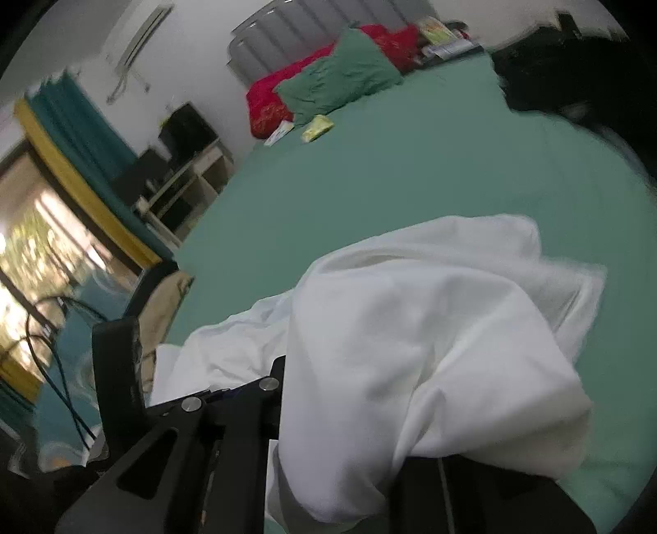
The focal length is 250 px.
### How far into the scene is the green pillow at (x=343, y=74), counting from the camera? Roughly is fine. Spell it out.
Eight hundred forty-six millimetres.

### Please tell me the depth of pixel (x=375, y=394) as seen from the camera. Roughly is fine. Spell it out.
Sixty-three millimetres.

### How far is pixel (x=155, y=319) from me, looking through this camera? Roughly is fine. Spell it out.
Four hundred twenty-nine millimetres.

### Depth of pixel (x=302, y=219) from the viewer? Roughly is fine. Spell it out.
Four hundred sixteen millimetres.

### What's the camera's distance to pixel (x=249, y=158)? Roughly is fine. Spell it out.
One thousand three hundred millimetres.

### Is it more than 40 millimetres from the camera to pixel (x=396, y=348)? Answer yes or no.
Yes.

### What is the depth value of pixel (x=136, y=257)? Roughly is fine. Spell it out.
One thousand three hundred ninety-five millimetres.

